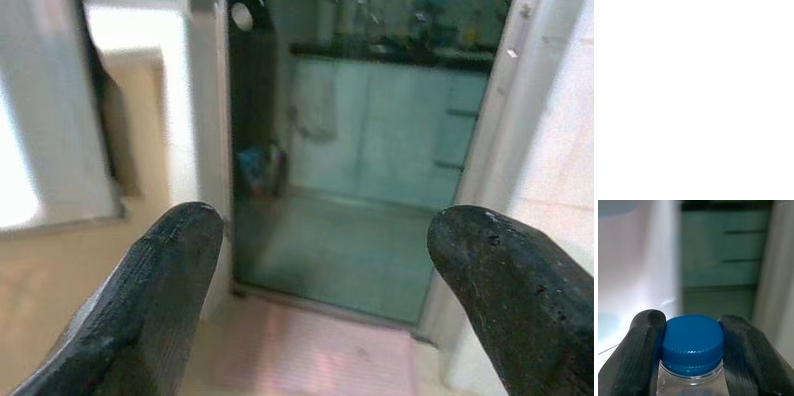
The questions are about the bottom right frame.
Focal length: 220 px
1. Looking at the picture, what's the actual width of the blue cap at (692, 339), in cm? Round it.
2
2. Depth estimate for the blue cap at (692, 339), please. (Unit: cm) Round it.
9
